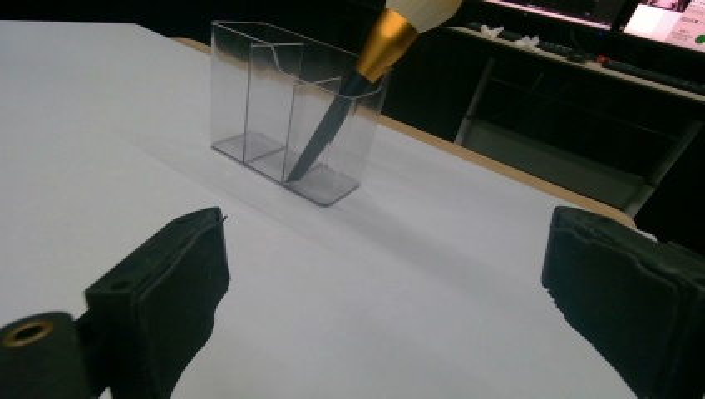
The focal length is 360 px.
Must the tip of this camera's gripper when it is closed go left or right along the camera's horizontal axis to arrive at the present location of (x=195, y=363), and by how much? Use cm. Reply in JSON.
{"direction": "left", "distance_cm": 7.6}

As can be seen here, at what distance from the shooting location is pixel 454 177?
0.379 metres

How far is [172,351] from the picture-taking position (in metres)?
0.067

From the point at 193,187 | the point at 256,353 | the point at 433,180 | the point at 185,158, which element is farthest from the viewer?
the point at 433,180

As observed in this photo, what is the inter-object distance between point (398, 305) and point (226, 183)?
0.516 feet

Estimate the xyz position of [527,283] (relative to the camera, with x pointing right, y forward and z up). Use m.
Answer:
(0.124, 0.253, -0.059)

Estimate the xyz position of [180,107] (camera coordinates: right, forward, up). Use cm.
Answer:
(-17.8, 37.4, 9.5)

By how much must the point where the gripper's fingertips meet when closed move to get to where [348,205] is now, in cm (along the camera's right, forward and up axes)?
(-1.2, 17.6, 0.2)

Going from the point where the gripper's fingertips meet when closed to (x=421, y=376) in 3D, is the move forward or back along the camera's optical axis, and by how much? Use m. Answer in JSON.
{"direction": "forward", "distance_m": 0.062}

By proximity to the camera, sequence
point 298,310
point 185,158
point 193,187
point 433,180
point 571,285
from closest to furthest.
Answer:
point 571,285, point 298,310, point 193,187, point 185,158, point 433,180

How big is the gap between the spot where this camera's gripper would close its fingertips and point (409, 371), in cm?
10.1

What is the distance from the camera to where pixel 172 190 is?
9.95 inches

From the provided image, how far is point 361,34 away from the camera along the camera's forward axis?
4.970 feet

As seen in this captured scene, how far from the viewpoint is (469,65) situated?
1.613 m

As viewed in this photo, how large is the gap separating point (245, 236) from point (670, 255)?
208mm

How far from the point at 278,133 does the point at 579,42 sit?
1551 mm

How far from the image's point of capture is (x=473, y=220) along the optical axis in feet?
1.022

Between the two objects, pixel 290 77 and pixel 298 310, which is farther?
pixel 290 77

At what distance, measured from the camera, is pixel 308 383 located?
0.158 m

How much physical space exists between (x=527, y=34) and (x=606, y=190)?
2.393 ft

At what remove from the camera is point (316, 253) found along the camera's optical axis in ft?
0.762

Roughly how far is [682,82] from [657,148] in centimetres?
33.2

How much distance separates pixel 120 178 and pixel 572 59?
4.333ft

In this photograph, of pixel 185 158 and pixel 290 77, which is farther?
pixel 185 158

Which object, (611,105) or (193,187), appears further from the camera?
(611,105)

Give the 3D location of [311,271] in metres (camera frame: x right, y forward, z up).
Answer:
(-0.024, 0.217, -0.044)

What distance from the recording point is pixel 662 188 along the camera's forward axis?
1395 mm
